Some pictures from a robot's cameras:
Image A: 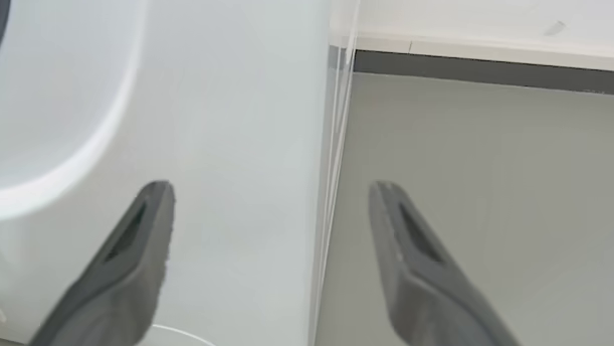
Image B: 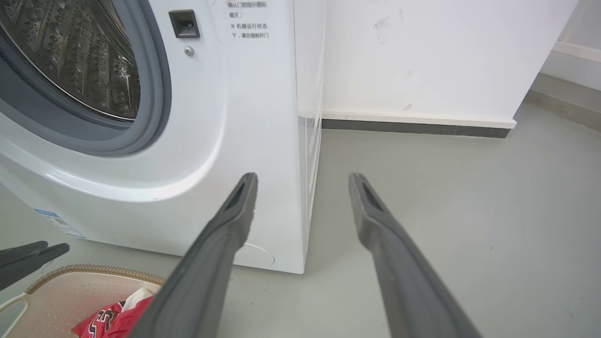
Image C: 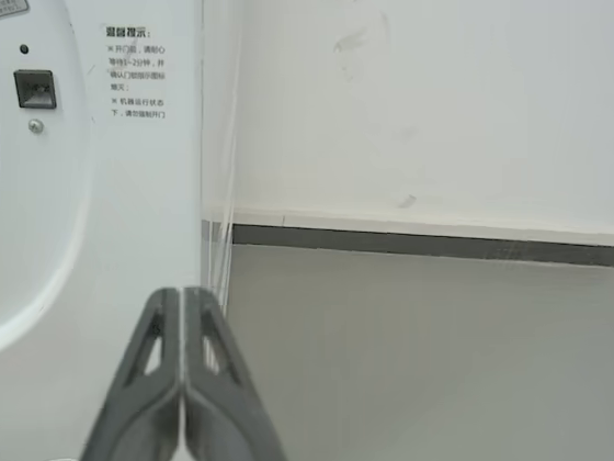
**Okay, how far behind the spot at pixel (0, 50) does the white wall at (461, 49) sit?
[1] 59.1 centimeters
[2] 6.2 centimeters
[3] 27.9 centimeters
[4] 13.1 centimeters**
[1] 59.1 centimeters

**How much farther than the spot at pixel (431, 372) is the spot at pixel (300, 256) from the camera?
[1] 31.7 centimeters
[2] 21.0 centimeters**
[2] 21.0 centimeters

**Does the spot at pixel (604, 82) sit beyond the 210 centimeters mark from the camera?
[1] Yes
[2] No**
[2] No

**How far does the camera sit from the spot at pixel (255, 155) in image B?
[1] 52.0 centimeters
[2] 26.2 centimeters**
[2] 26.2 centimeters

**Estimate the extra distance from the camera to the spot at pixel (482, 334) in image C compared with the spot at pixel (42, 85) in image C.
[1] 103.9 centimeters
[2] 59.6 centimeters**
[2] 59.6 centimeters

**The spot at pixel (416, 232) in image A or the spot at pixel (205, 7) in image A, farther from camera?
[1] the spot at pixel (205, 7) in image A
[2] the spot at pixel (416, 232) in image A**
[1] the spot at pixel (205, 7) in image A

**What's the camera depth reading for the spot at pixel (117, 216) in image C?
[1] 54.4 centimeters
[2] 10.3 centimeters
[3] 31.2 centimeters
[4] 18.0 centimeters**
[3] 31.2 centimeters

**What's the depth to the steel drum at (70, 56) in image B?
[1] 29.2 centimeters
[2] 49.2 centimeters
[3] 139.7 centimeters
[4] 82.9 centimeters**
[2] 49.2 centimeters

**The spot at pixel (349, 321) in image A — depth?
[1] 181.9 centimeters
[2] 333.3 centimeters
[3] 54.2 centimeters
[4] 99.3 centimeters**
[3] 54.2 centimeters

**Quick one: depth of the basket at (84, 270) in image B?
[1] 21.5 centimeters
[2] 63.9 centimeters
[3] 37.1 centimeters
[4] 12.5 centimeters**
[3] 37.1 centimeters

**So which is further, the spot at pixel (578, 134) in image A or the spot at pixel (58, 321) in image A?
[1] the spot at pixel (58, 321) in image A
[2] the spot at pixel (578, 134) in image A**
[2] the spot at pixel (578, 134) in image A

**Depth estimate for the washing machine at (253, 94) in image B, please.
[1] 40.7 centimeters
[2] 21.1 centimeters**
[2] 21.1 centimeters

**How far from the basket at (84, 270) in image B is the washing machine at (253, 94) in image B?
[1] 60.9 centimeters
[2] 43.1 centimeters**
[2] 43.1 centimeters

